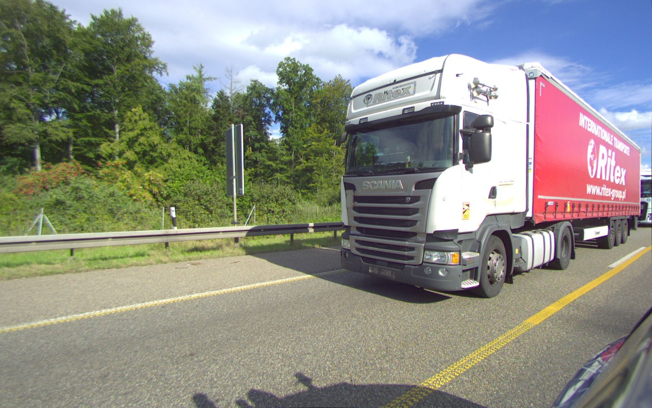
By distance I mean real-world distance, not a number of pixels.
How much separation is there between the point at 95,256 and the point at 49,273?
2.40 m

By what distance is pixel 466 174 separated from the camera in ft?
15.7

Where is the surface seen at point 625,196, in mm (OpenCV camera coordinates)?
(10776, -136, 11961)

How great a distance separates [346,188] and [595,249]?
975 cm

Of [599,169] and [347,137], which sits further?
[599,169]

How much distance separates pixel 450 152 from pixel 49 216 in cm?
1470

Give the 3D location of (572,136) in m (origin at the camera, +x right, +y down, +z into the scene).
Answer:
(5.77, -1.41, 7.75)

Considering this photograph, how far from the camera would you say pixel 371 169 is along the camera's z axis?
5.63 m

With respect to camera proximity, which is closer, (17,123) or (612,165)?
(612,165)

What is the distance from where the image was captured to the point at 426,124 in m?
6.98

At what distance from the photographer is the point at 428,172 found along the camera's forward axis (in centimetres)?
486

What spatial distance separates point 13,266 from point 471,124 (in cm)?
920

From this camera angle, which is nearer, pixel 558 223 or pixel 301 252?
pixel 558 223

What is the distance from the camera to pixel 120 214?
47.1 ft

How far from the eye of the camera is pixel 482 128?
4750 mm

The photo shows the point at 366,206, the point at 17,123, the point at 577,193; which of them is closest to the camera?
the point at 366,206

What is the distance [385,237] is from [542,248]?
11.8ft

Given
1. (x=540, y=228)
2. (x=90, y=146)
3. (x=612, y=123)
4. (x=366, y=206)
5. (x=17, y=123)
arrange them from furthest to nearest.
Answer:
(x=90, y=146), (x=17, y=123), (x=612, y=123), (x=540, y=228), (x=366, y=206)

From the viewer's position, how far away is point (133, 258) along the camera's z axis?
815cm

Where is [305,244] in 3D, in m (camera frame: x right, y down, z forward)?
(-0.56, 1.44, 11.41)

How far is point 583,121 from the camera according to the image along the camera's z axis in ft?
27.4

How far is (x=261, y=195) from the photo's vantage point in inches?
791

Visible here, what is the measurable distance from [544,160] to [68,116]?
57.1 metres
